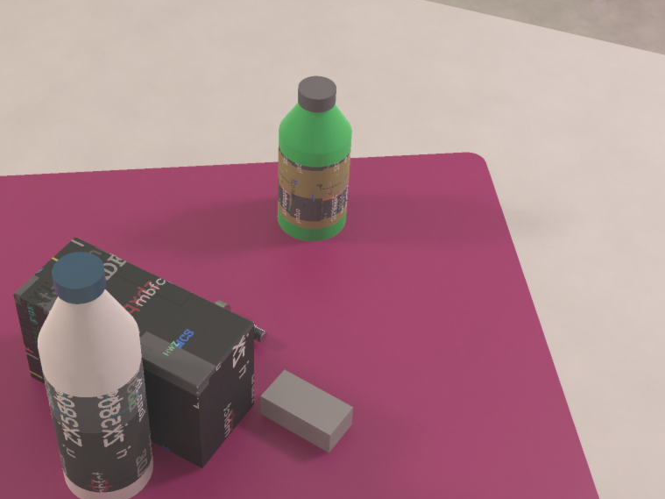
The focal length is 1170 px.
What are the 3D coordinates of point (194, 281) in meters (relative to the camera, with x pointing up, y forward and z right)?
(-0.026, 0.953, -0.112)

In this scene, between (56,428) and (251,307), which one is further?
(251,307)

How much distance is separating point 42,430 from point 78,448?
0.314 feet

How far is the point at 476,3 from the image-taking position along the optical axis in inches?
94.08

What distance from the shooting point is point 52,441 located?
2.747 ft

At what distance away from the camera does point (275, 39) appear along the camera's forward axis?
1199mm

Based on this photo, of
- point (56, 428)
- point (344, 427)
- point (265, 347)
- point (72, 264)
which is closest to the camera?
point (72, 264)

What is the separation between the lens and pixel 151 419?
820mm

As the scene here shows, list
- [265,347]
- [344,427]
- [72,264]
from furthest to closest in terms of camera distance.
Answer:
[265,347], [344,427], [72,264]

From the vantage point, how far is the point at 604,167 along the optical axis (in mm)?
1078

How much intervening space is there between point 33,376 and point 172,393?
0.147 m

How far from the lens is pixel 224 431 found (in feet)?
2.741

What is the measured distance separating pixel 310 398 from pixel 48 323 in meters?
0.219

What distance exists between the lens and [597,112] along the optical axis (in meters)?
1.136

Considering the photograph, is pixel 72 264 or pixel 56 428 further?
pixel 56 428

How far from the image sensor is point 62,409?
735 mm

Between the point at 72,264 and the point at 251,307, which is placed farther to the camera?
the point at 251,307

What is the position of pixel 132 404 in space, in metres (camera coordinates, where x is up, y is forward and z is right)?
(-0.099, 0.746, -0.127)

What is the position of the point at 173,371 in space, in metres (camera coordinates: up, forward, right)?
(-0.080, 0.769, -0.104)

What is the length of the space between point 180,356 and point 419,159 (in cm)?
38.0

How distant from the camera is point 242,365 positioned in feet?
2.675

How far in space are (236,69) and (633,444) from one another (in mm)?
541

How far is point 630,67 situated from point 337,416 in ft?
1.819
